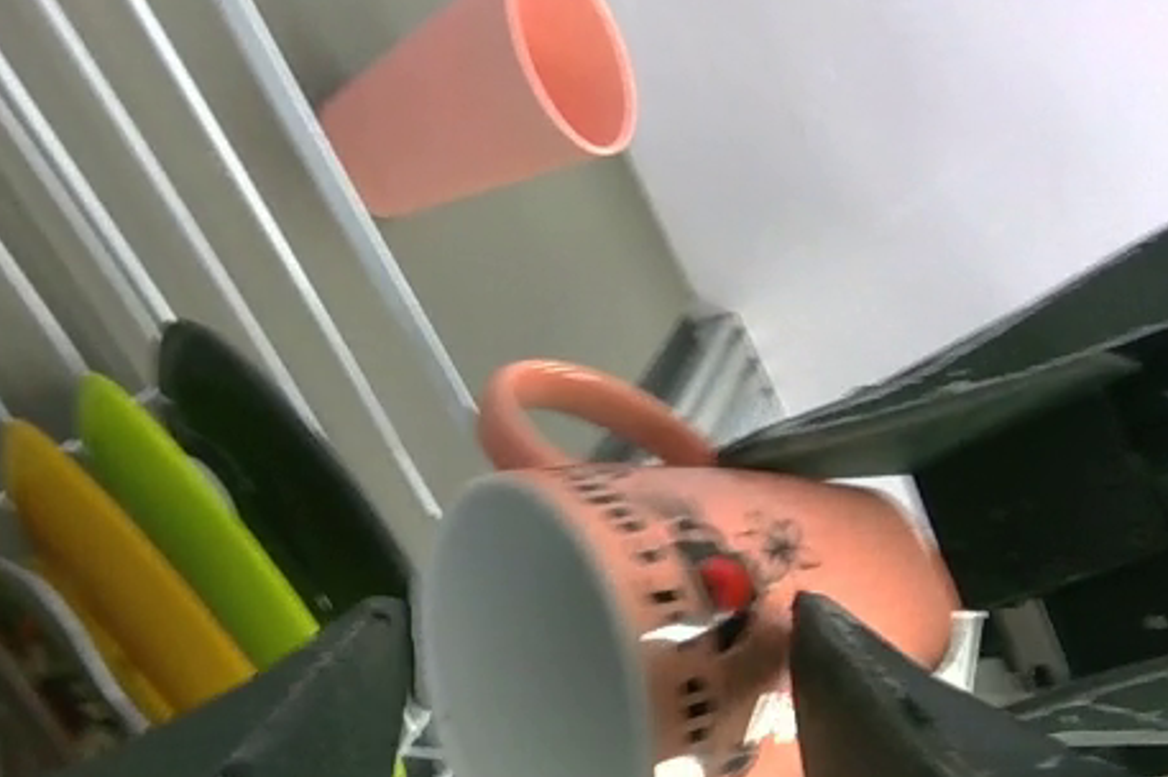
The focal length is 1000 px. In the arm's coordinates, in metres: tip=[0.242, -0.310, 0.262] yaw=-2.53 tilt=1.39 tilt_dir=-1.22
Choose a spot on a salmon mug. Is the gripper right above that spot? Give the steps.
Salmon mug: at (601, 601)
Going straight down, the gripper lands at: (594, 618)
Offset right in the image: about -0.009 m
Offset up in the image: about -0.001 m
Image right, in the arm's axes = (cos(yaw), sin(yaw)) = (cos(-2.53), sin(-2.53)) = (-0.819, -0.574)
Image up, in the arm's axes = (-sin(yaw), cos(yaw)) = (0.574, -0.819)
Move = offset right * image right + offset up * image up = -0.009 * (-0.819, -0.574) + (-0.001) * (0.574, -0.819) = (0.007, 0.006) m
Goal = tip + move = (0.242, -0.310) + (0.007, 0.006) = (0.249, -0.304) m
Length of the move = sqrt(0.007^2 + 0.006^2) = 0.009 m
Lined up (within 0.02 m)? 0.009 < 0.02, so yes
